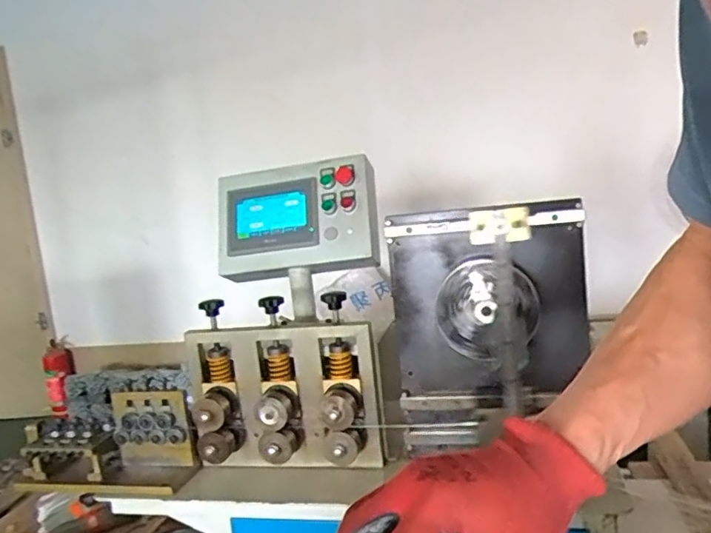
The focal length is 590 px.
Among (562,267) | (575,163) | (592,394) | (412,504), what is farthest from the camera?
(575,163)

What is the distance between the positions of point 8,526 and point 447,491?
199.6cm

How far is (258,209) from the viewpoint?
1198mm

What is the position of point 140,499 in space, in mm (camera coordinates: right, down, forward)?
(-386, 418, 1051)

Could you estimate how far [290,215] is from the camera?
1.191 meters

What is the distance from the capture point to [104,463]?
111.0 cm

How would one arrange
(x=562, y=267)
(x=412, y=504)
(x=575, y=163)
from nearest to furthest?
(x=412, y=504) → (x=562, y=267) → (x=575, y=163)

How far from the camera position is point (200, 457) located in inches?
43.99

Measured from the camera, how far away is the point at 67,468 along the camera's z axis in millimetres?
1139

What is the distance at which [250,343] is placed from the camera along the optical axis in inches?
42.97

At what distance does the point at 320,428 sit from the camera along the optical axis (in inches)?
42.71

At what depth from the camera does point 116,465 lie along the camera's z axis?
1125 millimetres

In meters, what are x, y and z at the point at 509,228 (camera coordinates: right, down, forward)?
(0.229, -0.057, 0.869)

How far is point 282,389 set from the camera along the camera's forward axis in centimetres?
106.3

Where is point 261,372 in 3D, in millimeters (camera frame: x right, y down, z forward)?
(-176, 200, 1101)

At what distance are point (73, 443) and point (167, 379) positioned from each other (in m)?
1.584

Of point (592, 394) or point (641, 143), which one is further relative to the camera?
point (641, 143)

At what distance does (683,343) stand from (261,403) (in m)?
0.788

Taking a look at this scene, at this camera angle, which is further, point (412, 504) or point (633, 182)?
point (633, 182)

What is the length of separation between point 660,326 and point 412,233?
0.647 metres

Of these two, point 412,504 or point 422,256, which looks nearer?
point 412,504

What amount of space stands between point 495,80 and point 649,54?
70.5cm

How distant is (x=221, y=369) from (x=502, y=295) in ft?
1.754
